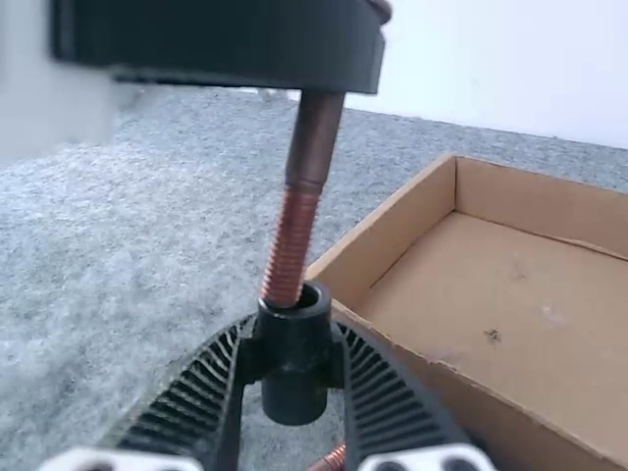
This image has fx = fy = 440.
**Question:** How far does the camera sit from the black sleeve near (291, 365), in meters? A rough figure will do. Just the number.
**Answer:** 0.11

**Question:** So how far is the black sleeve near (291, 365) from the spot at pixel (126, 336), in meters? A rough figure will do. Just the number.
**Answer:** 0.15

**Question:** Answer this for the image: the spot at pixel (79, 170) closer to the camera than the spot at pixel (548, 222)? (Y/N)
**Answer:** N

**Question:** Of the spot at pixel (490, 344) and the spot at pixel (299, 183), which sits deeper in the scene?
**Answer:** spot at pixel (490, 344)

